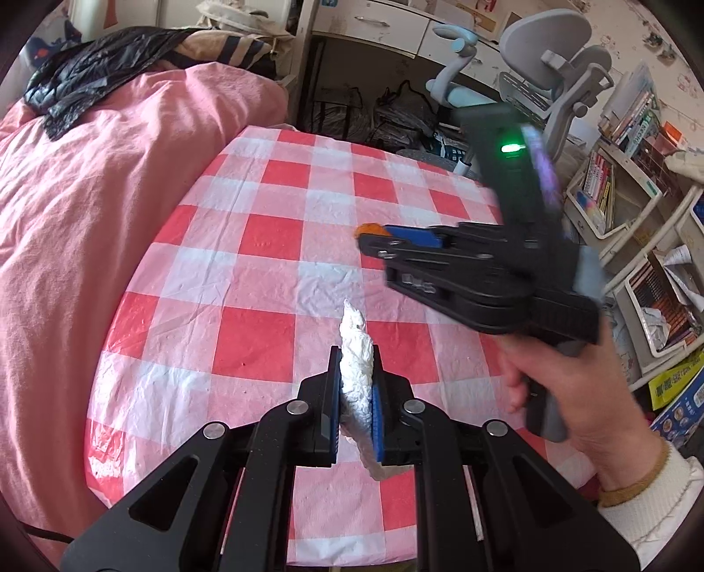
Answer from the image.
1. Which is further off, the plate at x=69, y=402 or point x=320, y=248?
not found
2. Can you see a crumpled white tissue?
yes
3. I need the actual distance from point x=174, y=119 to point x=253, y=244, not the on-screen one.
0.251 meters
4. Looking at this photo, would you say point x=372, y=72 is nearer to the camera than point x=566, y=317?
no
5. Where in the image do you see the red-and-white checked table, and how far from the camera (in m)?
x=264, y=273, 0.218 meters
